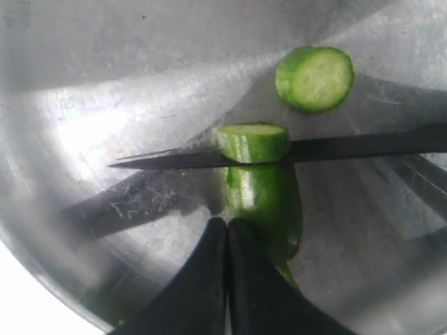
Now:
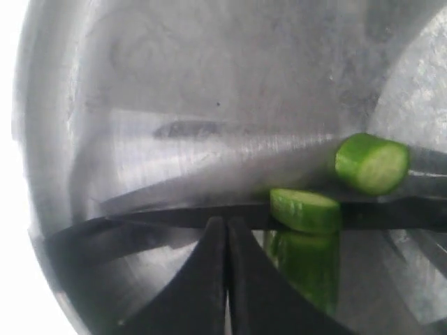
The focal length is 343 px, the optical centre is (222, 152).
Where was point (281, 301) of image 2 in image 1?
on the gripper
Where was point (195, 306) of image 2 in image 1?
on the gripper
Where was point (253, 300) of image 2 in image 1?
on the gripper
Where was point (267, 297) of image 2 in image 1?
on the gripper
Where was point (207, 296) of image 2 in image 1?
on the gripper
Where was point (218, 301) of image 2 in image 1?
on the gripper
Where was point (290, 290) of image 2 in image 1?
on the gripper
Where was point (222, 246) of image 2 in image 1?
on the gripper
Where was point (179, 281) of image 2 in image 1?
on the gripper
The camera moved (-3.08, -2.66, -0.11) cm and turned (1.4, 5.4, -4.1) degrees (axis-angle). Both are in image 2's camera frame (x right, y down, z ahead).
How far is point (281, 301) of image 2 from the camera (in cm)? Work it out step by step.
In image 1: it moves with the camera, so can't triangulate
Estimated depth ≈ 7.0 cm
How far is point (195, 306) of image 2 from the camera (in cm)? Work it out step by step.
In image 1: it moves with the camera, so can't triangulate
Estimated depth ≈ 6.8 cm
